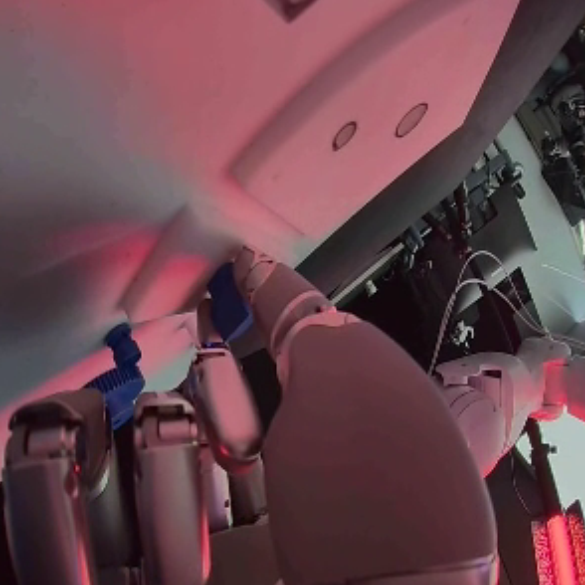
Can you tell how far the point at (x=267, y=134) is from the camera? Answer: About 8.8 cm.
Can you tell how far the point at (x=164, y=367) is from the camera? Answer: About 21.3 cm.
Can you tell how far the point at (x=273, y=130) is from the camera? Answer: About 8.7 cm.
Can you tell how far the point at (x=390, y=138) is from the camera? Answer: About 13.4 cm.
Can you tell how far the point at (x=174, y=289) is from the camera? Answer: About 11.1 cm.
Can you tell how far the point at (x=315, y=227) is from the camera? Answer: About 17.7 cm.
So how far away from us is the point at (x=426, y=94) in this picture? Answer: About 11.3 cm.
